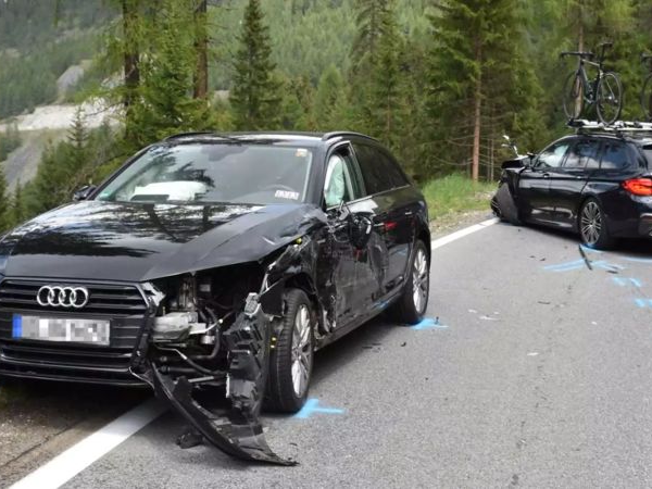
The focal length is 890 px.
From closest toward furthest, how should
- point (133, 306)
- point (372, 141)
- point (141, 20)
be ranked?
point (133, 306) → point (372, 141) → point (141, 20)

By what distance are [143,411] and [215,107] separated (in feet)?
74.7

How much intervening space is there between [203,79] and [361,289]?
2102 centimetres

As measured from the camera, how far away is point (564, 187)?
13752 millimetres

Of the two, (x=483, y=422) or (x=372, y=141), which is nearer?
(x=483, y=422)

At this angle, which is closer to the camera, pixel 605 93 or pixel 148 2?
pixel 605 93

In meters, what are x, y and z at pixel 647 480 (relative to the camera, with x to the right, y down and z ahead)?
(1.56, 1.15, 4.28)

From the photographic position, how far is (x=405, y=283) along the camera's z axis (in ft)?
25.1

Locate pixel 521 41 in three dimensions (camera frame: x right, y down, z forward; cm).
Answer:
(846, -879, 3837)

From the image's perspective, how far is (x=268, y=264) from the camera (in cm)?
490

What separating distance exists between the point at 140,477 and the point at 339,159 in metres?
3.19

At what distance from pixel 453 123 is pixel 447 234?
85.5 ft

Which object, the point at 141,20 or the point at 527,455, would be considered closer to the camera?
the point at 527,455

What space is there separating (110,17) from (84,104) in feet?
7.46

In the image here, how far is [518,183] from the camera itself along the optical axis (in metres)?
15.1

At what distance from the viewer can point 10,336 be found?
4658mm

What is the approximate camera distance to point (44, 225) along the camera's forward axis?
535 centimetres

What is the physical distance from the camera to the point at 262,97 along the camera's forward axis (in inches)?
2217

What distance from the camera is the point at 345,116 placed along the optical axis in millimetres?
74300

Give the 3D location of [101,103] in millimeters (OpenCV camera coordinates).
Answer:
(-5738, -3602, 22999)

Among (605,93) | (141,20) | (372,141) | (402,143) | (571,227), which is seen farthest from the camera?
(402,143)

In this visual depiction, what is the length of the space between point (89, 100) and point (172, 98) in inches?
103

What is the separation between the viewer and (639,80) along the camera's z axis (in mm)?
43419
